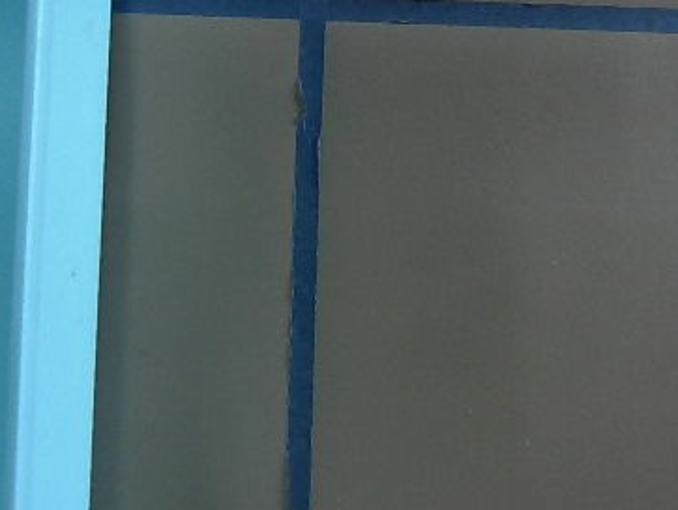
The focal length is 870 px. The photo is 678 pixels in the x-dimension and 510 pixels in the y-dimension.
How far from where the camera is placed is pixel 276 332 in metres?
0.35

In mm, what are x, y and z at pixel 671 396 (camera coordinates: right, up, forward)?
(136, -58, 352)

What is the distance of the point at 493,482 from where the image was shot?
35.4 centimetres

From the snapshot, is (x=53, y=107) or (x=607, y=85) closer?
(x=53, y=107)

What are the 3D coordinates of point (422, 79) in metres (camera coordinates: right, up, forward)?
(0.034, 0.071, 0.347)

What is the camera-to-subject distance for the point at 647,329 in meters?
0.35

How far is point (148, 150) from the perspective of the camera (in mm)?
350

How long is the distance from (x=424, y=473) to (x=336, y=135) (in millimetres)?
141

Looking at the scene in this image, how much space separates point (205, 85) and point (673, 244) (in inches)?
7.94

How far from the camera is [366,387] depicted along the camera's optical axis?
0.35 m

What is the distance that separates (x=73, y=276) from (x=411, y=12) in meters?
0.17

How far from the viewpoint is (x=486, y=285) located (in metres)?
0.35

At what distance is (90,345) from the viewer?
12.80 inches

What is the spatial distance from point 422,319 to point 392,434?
0.155 ft

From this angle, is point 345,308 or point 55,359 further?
point 345,308

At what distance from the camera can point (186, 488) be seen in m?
0.36

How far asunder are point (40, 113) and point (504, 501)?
23.2 centimetres

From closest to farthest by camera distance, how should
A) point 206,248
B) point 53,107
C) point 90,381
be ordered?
1. point 53,107
2. point 90,381
3. point 206,248

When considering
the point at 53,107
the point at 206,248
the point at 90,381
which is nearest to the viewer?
the point at 53,107

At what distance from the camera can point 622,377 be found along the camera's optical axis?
0.35 metres

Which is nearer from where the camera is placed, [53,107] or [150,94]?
[53,107]

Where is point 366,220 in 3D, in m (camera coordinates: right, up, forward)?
(0.011, 0.014, 0.350)

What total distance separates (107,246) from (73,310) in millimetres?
65
